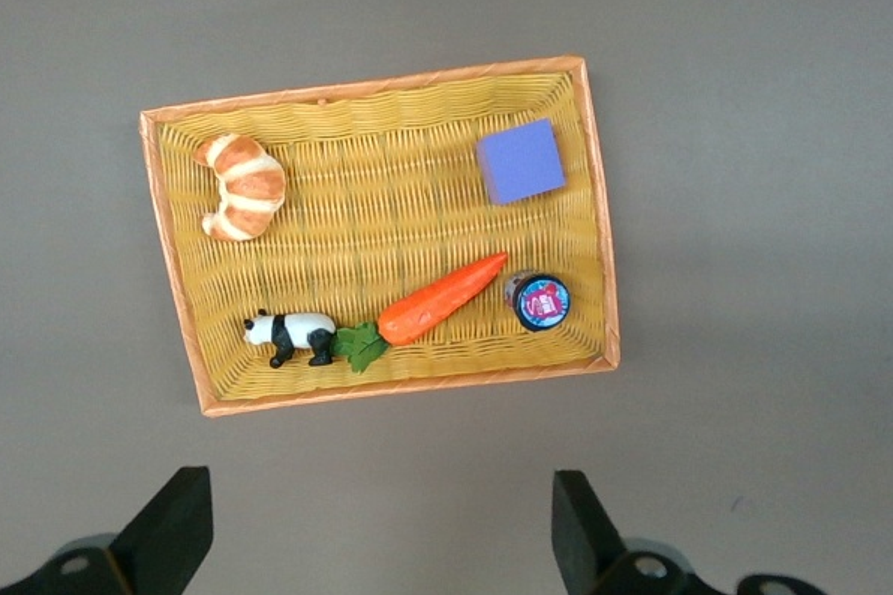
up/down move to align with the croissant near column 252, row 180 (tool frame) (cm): up: 12.5
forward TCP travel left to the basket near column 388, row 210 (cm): 42.3
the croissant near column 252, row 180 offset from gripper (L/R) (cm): left: 14.1
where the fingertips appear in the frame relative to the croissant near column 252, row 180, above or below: below
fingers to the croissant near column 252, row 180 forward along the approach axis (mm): 373
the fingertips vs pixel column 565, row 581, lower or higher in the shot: higher
